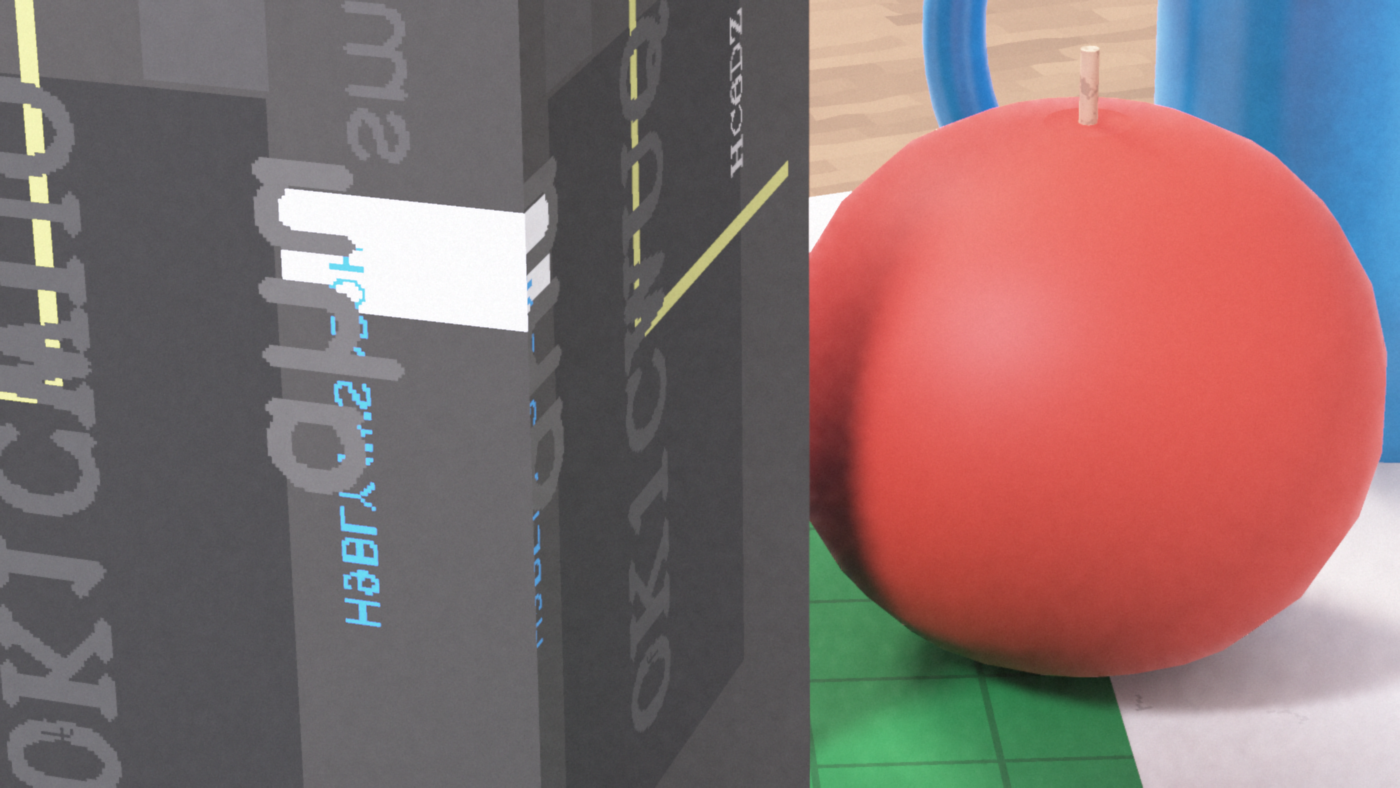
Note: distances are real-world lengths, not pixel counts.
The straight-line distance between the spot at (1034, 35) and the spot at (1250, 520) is 2411 mm.
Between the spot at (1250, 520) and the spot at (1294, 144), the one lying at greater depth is the spot at (1294, 144).
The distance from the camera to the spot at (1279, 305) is 521 mm.
